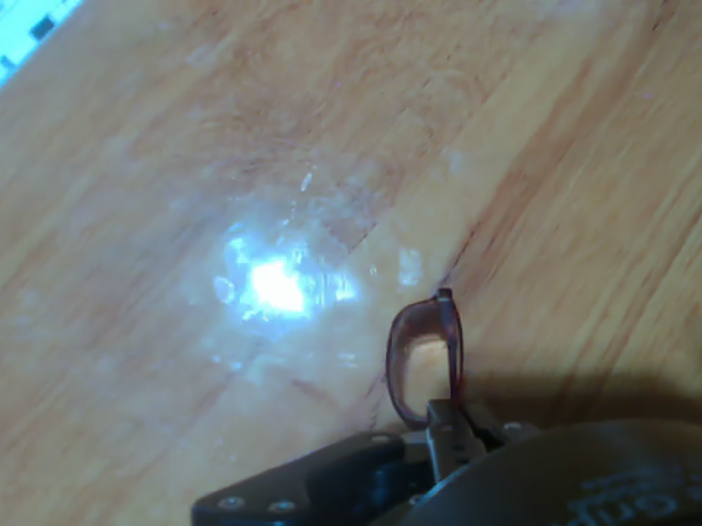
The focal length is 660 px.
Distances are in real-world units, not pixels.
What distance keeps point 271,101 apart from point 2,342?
154mm

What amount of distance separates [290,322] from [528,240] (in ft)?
0.35

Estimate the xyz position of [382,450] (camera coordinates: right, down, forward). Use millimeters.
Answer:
(6, 38, 135)

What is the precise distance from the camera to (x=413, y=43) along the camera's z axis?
29.3cm

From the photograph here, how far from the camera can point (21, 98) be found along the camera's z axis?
0.962 ft

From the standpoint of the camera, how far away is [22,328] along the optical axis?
0.28 meters

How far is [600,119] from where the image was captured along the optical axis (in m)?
0.29

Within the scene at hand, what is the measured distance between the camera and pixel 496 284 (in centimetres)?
28.2

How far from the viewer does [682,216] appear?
0.931 feet

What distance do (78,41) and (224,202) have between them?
9.9cm

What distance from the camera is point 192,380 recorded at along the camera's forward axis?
0.910 feet

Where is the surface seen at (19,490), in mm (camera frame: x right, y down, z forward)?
(-137, 94, 272)

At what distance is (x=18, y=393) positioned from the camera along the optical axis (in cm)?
27.7

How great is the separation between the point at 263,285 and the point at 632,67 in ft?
0.61

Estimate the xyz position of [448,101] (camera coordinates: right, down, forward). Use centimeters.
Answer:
(4.2, -7.1, 29.0)

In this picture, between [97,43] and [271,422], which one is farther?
[97,43]

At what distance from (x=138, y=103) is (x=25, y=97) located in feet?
0.17

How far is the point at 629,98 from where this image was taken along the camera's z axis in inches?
11.38

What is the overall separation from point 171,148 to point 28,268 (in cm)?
8.0
